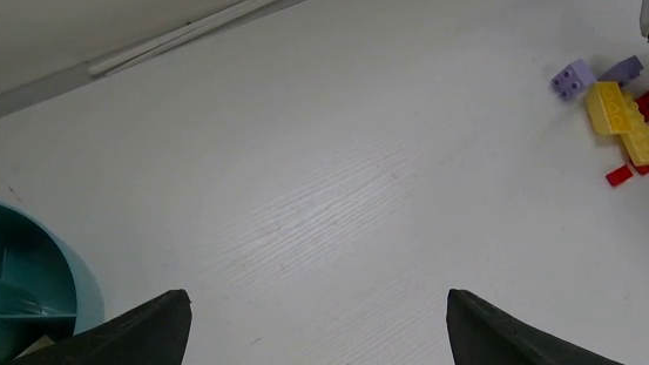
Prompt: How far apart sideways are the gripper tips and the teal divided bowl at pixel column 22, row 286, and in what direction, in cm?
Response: left: 22.3

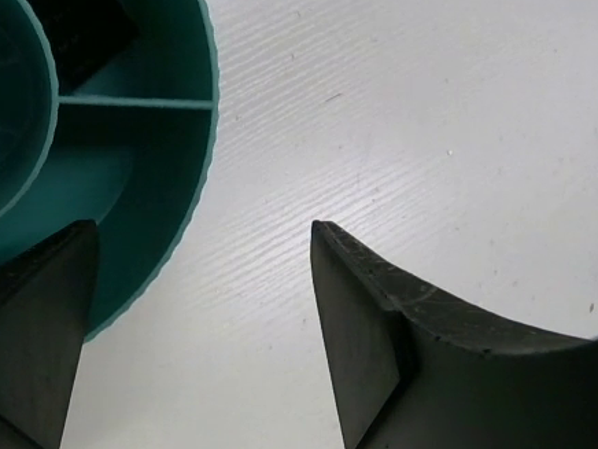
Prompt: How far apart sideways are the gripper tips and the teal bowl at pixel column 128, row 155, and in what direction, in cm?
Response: left: 2.9

